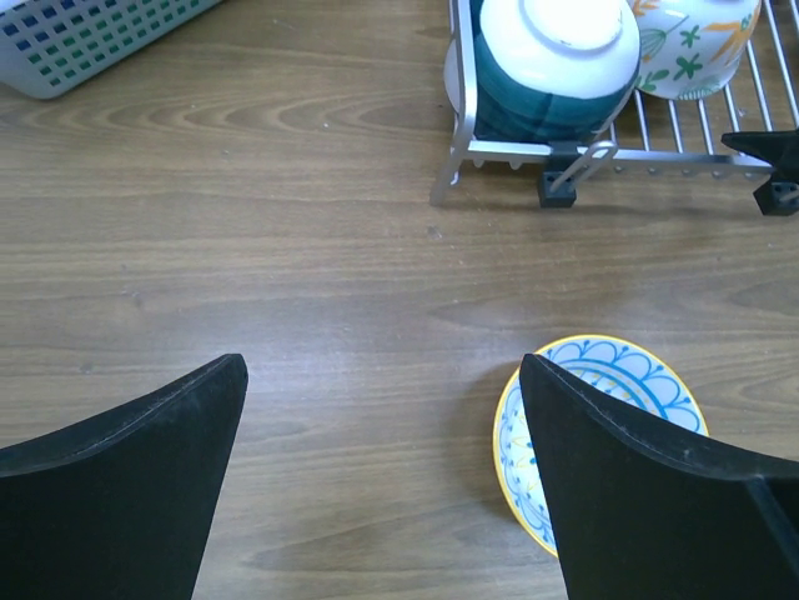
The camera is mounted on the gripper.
Across the image, toward the dish rack at (569, 163), which way does the white laundry basket at (56, 43) need to go? Left or right?
[A] right
[B] left
Answer: A
Would the gripper's fingertips be short of the white laundry basket at (56, 43) after a 13 cm push forward?
[A] Yes
[B] No
Answer: A
Which direction on screen, down or up, brings the dish rack at (569, 163) to the white laundry basket at (56, 43)?
[A] down
[B] up
Answer: B
